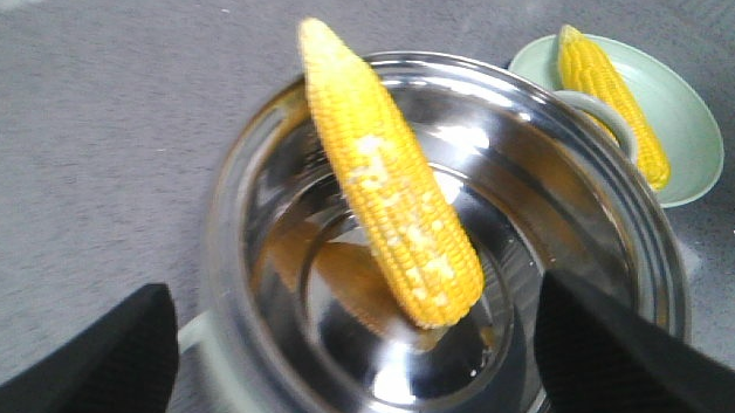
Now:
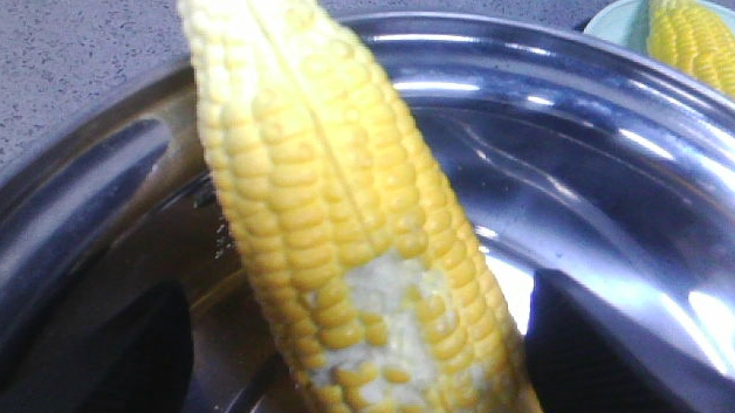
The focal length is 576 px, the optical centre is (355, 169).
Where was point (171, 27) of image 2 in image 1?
[281, 78]
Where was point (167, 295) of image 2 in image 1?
on the gripper
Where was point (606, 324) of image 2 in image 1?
on the gripper
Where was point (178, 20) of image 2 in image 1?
[284, 74]
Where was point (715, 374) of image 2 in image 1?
on the gripper
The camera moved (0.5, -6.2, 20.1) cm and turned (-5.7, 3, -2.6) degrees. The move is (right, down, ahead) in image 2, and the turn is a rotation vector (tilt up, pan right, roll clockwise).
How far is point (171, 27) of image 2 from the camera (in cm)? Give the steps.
Same point in image 1: (281, 78)
Lens distortion: small
Corrected for the turn = (281, 78) rotated by (5.7, -3, 2.6) degrees = (254, 13)
Shift in x = 254 − 171 = 83 px
Pixels from centre = 254 − 355 = -101 px
Depth = (focal length × move right − pixels from centre × move ahead) / shift = (576 × 0.5 − (-101) × 20.1) / 83 = (288 − (-2030.1)) / 83 = 2318.1 / 83 = 27.9 cm
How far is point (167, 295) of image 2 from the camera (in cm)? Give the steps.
Same point in image 1: it moves with the camera, so can't triangulate
Estimated depth ≈ 10.6 cm
